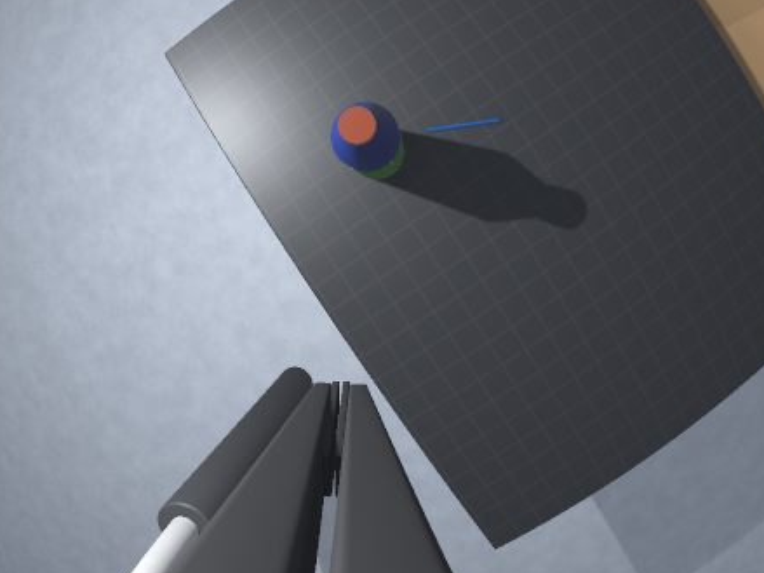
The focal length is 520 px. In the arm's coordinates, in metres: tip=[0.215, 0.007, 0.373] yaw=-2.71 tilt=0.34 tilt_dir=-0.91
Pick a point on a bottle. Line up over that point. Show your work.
Bottle: at (361, 131)
Where the gripper would land: (401, 262)
Offset right in the picture ≈ -0.028 m
Offset up in the picture ≈ 0.119 m
Picture right, in the arm's axes = (cos(yaw), sin(yaw)) = (cos(-2.71), sin(-2.71)) = (-0.908, -0.418)
Picture up, in the arm's axes = (-sin(yaw), cos(yaw)) = (0.418, -0.908)
Move = offset right × picture right + offset up × picture up = -0.028 × (-0.908, -0.418) + 0.119 × (0.418, -0.908) = (0.075, -0.096) m
Target = tip + move = (0.215, 0.007) + (0.075, -0.096) = (0.290, -0.089) m
Length of the move = √(0.075² + (-0.096)²) = 0.122 m
Lined up before moving (within 0.02 m)? 0.122 ≥ 0.02, so no
